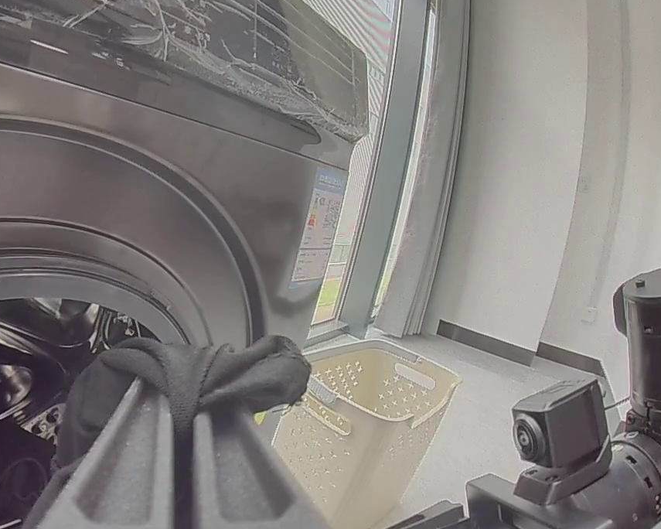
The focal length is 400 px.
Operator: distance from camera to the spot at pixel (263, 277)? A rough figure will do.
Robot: About 0.33 metres from the camera.
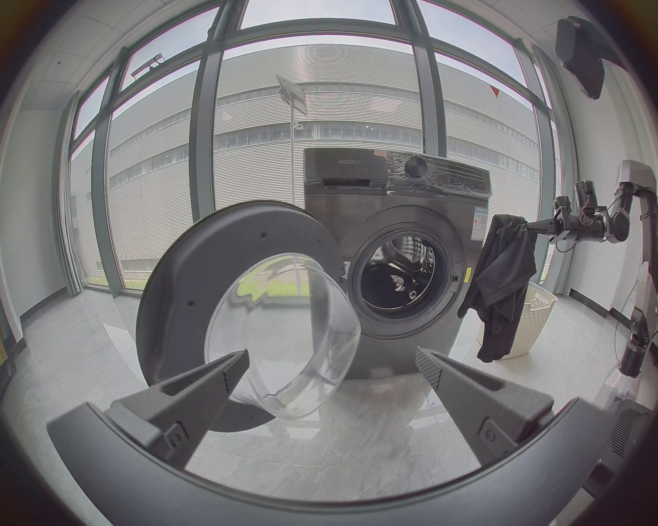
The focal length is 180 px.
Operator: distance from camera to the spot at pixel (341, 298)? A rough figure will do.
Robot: About 0.35 metres from the camera.
